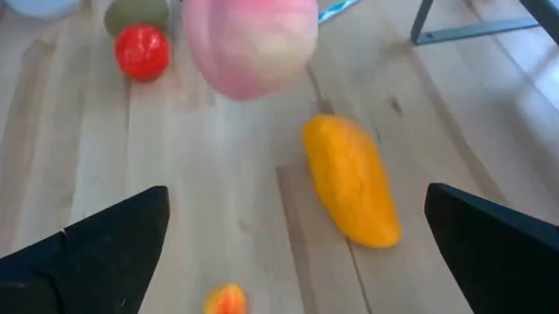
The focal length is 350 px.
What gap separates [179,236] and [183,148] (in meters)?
0.083

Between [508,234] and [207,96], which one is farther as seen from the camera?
[207,96]

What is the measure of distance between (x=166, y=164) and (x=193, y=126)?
4.5cm

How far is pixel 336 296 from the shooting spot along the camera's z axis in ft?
0.854

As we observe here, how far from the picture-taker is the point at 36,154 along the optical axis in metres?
0.327

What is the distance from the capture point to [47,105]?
0.356m

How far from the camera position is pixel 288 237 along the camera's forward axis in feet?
0.928

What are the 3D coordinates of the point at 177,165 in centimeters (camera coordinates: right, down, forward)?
(-9.1, 0.8, 31.8)

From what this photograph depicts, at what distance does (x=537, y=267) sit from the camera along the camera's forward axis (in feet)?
0.231

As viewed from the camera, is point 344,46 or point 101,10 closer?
point 344,46

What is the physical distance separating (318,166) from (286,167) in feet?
0.156

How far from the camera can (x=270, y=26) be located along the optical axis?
166 mm

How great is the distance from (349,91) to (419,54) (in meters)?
0.094

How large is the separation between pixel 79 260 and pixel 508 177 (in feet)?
1.087

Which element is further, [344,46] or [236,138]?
[344,46]

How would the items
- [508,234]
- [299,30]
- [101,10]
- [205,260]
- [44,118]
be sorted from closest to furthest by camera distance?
1. [508,234]
2. [299,30]
3. [205,260]
4. [44,118]
5. [101,10]

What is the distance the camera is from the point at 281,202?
0.298 m

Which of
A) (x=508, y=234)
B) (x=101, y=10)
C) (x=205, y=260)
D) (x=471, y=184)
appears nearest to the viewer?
(x=508, y=234)

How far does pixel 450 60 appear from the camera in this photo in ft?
1.221

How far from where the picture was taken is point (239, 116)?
0.343 metres

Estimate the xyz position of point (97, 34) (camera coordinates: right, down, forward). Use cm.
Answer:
(-21.5, -14.5, 40.8)

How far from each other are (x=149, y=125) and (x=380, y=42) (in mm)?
259

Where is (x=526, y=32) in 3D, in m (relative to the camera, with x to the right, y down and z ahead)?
(0.275, -0.139, 0.390)
